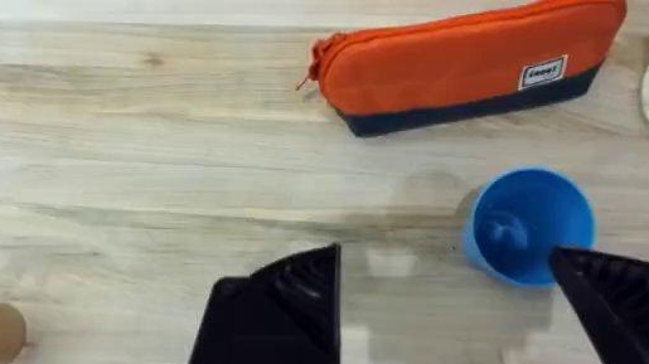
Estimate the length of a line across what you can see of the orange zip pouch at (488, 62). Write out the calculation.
Physical span ~ 22.3 cm
Endpoints: (321, 90), (611, 42)
Span in pixels = sqrt((611 - 321)**2 + (90 - 42)**2) = 294 px
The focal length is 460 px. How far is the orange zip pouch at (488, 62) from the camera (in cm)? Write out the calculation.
Distance from the camera = focal length * physical span / span in pixels = 460 * 22.3 / 294 = 34.9 cm
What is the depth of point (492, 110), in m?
0.390
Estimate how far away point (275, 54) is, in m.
0.429
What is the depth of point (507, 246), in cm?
37.7
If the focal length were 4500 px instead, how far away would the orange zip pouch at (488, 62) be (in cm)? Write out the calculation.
Distance from the camera = focal length * physical span / span in pixels = 4500 * 22.3 / 294 = 341.3 cm
